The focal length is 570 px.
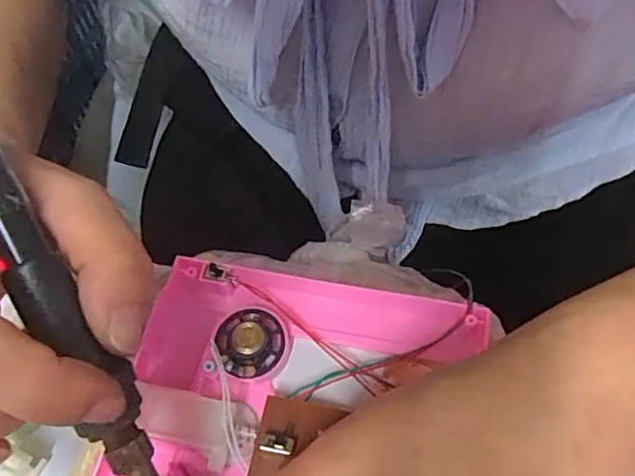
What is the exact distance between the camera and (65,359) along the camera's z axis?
146 millimetres

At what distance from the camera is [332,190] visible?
29.7 centimetres

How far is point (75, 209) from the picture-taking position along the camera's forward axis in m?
0.17

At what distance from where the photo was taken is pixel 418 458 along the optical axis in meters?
0.14

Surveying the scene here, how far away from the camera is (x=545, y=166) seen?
35.6cm

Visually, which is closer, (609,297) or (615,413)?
(615,413)

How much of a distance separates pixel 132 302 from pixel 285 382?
0.09m

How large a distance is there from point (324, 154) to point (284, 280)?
74 millimetres

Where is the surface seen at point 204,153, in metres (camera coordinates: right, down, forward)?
(-0.084, -0.063, 0.430)

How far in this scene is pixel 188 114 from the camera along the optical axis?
43.5cm

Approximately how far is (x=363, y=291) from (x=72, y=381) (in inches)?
5.02

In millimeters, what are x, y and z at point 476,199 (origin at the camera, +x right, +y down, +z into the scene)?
(101, -24, 363)

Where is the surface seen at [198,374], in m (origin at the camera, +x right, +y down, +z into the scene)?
(-0.048, 0.055, 0.234)

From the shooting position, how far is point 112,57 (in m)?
0.64

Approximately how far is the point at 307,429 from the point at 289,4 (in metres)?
0.16

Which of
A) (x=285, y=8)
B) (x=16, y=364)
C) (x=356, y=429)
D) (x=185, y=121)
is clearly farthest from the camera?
(x=185, y=121)

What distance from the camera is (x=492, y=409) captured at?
0.477 feet

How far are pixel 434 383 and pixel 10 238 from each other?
0.13 meters

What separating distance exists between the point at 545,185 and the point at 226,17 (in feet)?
0.75

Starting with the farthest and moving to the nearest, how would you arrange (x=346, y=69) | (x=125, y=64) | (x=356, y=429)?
(x=125, y=64)
(x=346, y=69)
(x=356, y=429)

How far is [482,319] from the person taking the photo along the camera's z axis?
22.5 centimetres

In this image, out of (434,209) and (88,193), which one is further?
(434,209)
